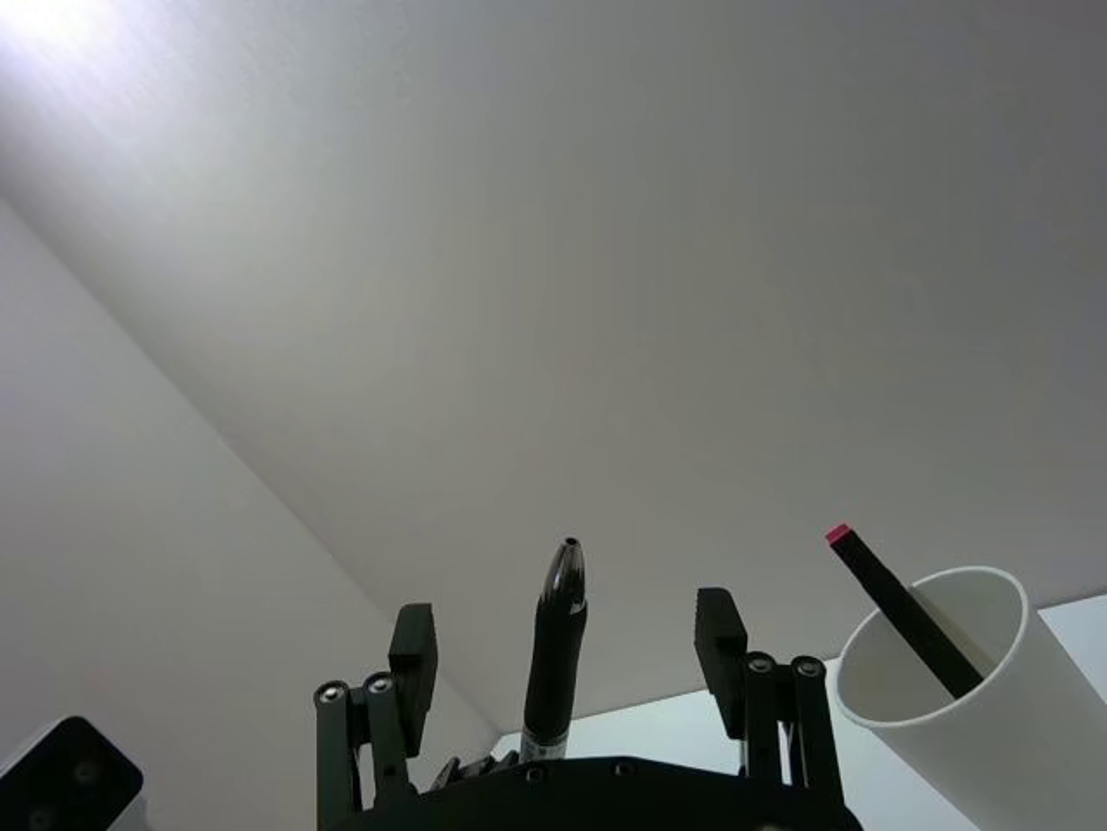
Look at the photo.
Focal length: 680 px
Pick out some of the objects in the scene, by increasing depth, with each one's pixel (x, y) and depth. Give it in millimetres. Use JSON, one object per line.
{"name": "black pen", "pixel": [561, 610], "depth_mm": 137}
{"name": "white cup", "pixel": [1026, 748], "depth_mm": 239}
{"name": "black stick", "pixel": [903, 611], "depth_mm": 310}

